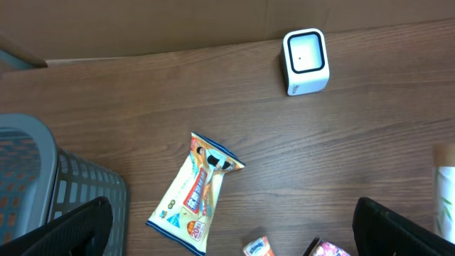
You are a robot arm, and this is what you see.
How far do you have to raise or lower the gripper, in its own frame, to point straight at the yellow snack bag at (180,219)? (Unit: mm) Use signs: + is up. -294
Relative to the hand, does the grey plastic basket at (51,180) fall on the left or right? left
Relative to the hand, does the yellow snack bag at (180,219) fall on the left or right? left
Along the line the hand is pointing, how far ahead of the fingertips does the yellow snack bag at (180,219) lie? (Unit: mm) 263
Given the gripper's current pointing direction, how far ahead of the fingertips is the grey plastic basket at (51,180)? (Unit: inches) 5.0
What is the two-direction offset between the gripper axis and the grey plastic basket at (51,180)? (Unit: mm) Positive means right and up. [-192, -88]
